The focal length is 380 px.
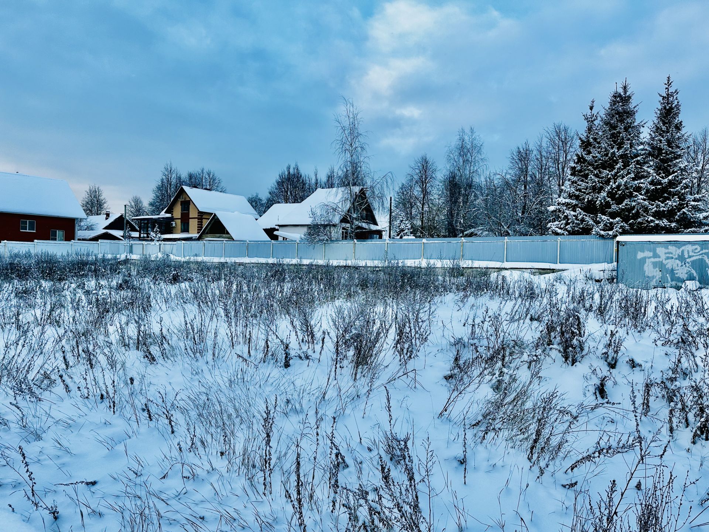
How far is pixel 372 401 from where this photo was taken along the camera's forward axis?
332 centimetres

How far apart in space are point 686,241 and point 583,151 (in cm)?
1410

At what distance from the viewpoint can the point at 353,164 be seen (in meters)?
26.5

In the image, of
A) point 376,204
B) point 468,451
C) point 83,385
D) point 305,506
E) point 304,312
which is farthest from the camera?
point 376,204

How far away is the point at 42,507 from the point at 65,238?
4305 centimetres

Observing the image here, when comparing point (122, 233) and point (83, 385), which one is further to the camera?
point (122, 233)

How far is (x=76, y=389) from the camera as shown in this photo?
345 cm

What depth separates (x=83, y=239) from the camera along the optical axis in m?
51.6

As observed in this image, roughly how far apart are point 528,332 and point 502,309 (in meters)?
1.52

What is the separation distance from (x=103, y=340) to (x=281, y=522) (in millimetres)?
3745

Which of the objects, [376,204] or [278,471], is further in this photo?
[376,204]

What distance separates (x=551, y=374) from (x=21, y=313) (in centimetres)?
775

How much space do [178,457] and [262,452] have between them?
1.84 ft

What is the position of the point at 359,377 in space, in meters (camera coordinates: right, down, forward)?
(0.04, 1.07, 3.67)

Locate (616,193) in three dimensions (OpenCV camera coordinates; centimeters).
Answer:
(1353, -375, 1980)

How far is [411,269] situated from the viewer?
11516mm

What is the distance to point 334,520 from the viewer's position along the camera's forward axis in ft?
6.59

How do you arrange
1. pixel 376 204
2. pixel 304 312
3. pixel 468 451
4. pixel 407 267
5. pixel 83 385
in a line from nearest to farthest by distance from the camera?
1. pixel 468 451
2. pixel 83 385
3. pixel 304 312
4. pixel 407 267
5. pixel 376 204

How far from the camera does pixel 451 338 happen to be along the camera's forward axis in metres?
4.77

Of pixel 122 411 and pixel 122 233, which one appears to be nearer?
pixel 122 411

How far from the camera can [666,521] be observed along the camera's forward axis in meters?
2.14

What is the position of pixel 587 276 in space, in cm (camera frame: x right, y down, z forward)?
(775, 36, 1274)

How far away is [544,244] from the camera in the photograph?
18594mm
